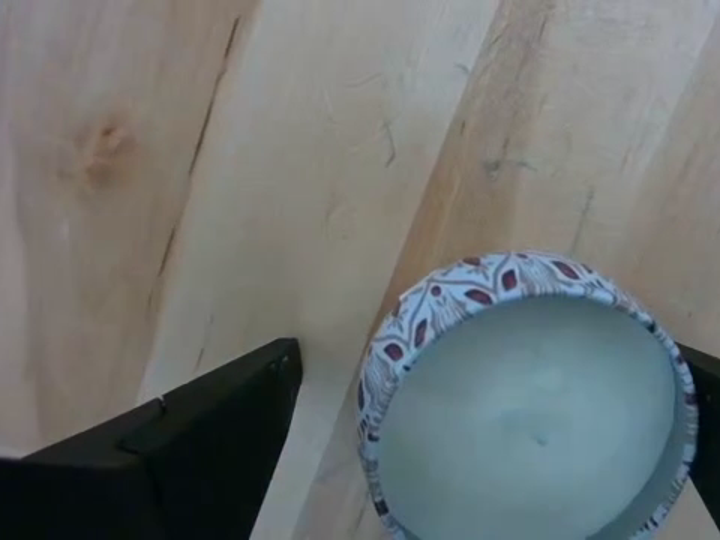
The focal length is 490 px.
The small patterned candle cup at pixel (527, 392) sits 0.020 m from the gripper's fingertips.
